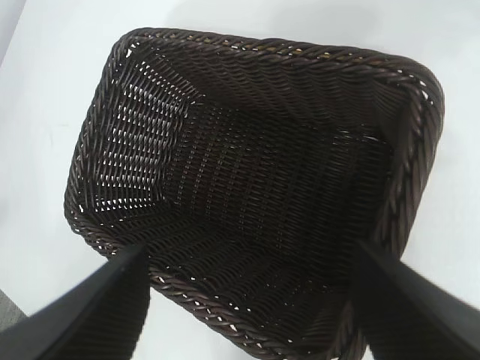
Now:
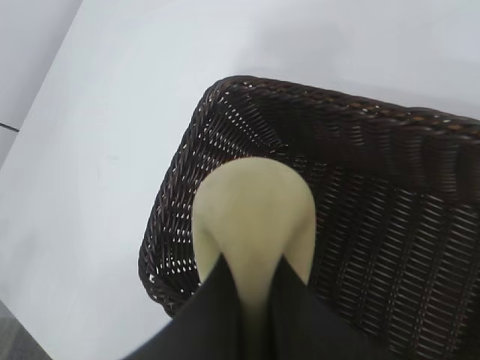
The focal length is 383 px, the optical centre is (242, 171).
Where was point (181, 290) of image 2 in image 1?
[101, 223]
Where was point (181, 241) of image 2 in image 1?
[105, 185]
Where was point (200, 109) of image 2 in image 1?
[109, 64]
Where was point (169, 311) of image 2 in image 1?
[87, 240]
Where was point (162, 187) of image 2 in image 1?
[80, 138]
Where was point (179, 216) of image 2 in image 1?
[101, 162]
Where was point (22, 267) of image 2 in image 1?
out of view
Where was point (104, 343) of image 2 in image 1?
[59, 290]
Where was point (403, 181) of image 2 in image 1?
[293, 116]
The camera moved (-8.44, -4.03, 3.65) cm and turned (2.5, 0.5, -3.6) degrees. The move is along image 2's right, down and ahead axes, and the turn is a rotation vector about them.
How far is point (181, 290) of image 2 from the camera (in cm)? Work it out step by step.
Match in image 1: (101, 223)
Lens distortion: small
Without the rotation = (101, 223) rotated by (-2.5, -0.5, 3.6) degrees = (93, 231)
Shift in x = 93 - 181 = -88 px
Pixels from centre = 93 - 242 = -149 px
Depth = (focal length · move right - pixels from centre · move ahead) / shift = (383 · (-8.44) - (-149) · 3.65) / (-88) = (-3232.52 - (-543.85)) / (-88) = -2688.67 / (-88) = 30.6 cm
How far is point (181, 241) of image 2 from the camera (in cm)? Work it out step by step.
Match in image 1: (105, 185)
Lens distortion: small
Without the rotation = (105, 185) rotated by (-2.5, -0.5, 3.6) degrees = (100, 193)
Shift in x = 100 - 181 = -81 px
Pixels from centre = 100 - 242 = -142 px
Depth = (focal length · move right - pixels from centre · move ahead) / shift = (383 · (-8.44) - (-142) · 3.65) / (-81) = (-3232.52 - (-518.3)) / (-81) = -2714.22 / (-81) = 33.5 cm
